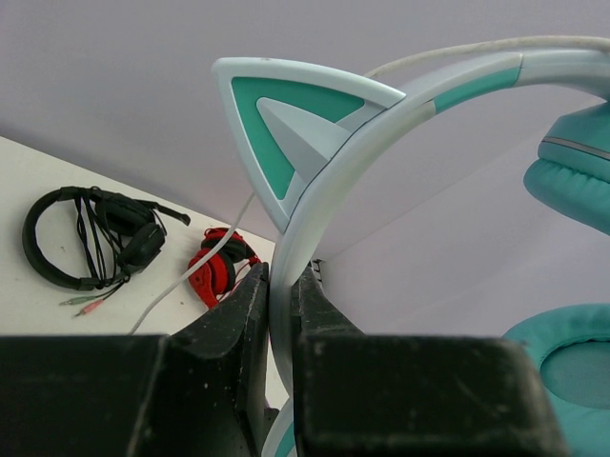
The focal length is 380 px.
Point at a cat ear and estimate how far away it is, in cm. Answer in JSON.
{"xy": [293, 111], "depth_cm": 10.6}
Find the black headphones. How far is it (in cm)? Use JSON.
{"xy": [119, 216], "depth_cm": 59.0}
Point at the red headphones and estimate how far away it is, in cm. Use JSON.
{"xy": [213, 281], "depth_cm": 65.5}
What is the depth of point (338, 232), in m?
0.97
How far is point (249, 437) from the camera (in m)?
0.08
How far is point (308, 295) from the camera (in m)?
0.11
